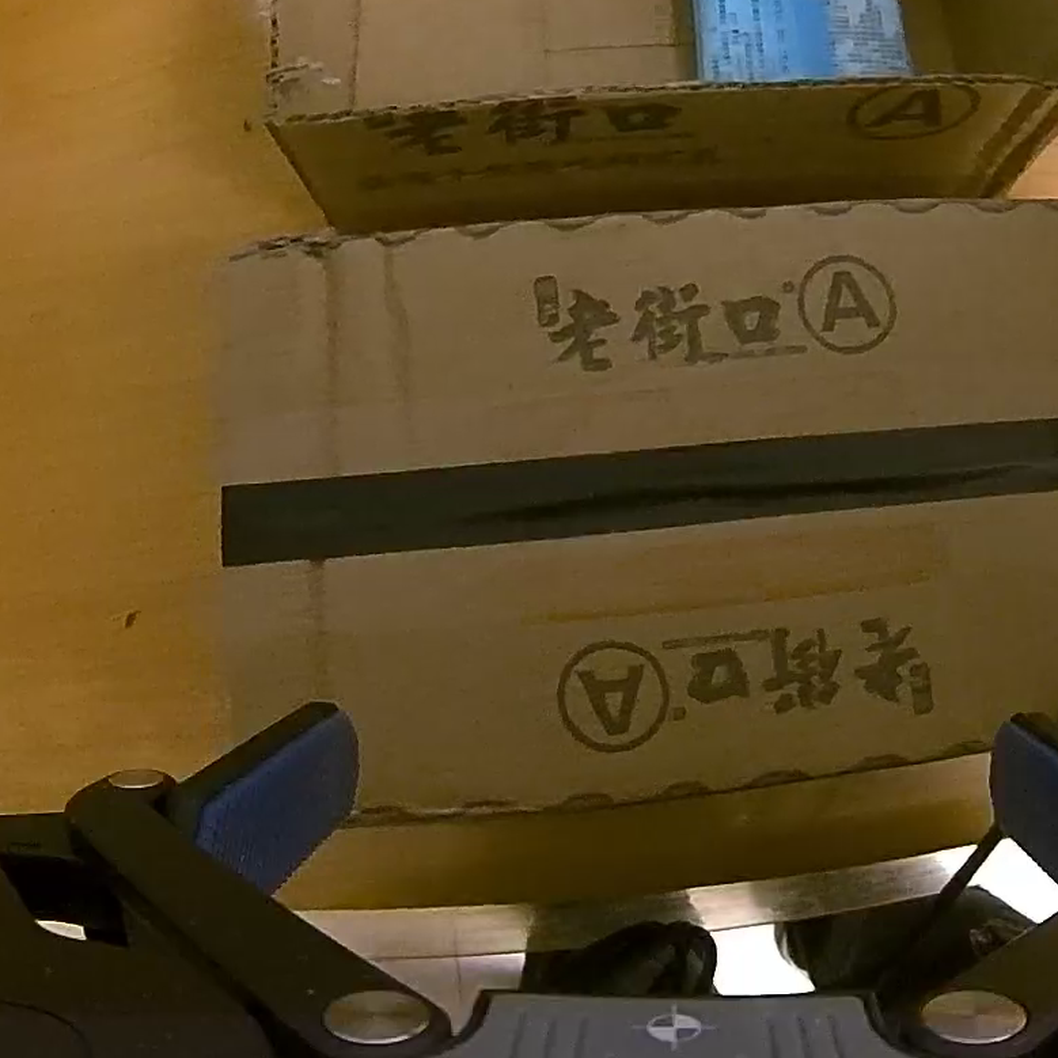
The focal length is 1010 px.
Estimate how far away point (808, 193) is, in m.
0.314
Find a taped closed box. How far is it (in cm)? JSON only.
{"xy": [679, 463], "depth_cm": 22.3}
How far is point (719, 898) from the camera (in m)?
0.293
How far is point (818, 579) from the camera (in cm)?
22.2
